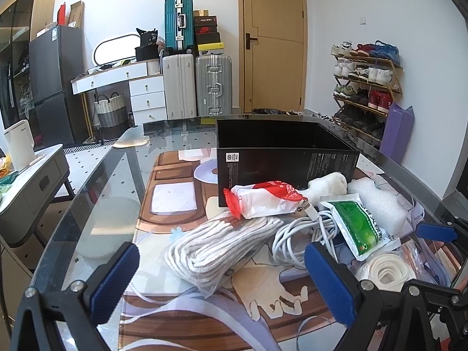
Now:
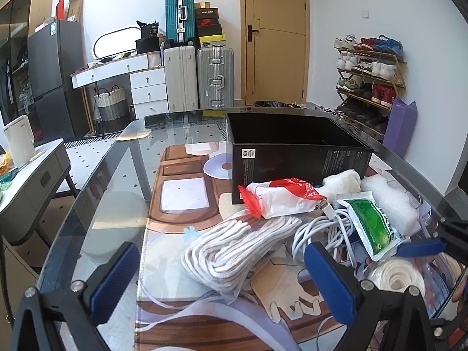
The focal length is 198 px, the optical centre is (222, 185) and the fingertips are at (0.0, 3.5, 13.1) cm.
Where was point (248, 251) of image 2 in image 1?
[226, 249]
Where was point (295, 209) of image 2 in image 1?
[277, 210]
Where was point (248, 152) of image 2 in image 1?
[231, 156]
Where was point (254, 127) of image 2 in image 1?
[240, 132]
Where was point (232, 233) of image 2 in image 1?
[214, 233]
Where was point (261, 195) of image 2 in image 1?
[242, 196]
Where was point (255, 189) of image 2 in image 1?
[237, 190]
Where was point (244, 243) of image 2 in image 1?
[223, 241]
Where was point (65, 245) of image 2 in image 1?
[60, 244]
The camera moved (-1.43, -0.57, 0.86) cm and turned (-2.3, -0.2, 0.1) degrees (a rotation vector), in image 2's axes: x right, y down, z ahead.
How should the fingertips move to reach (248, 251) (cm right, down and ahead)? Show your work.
In image 1: (226, 249)
Lens distortion: small
Corrected for the turn = (226, 249) rotated by (2.3, 0.2, -0.1) degrees = (227, 240)
Disparity in x = 227 - 248 = -21 px
Pixels from centre = 227 - 222 = 5 px
Depth = (focal length * move right - pixels from centre * move ahead) / disparity = (198 * (-1.43) - 5 * 0.86) / (-21) = (-283.14 - 4.3) / (-21) = -287.44 / (-21) = 13.7 cm
Right of the camera: about 1.9 cm
Down from the camera: about 4.8 cm
Offset = (right, down, depth) - fingertips = (1.9, 4.8, 13.7) - (0.0, 3.5, 13.1) = (1.9, 1.3, 0.6) cm
Would closing now pinch that exact spot? maybe
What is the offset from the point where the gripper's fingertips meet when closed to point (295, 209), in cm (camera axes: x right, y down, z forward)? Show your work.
In image 1: (277, 210)
Lens distortion: too large to triangulate
Estimated depth: about 16.1 cm
Right of the camera: about 6.3 cm
Down from the camera: about 2.0 cm
Offset = (right, down, depth) - fingertips = (6.3, 2.0, 16.1) - (0.0, 3.5, 13.1) = (6.3, -1.5, 3.0) cm
Would closing now pinch that exact spot? no
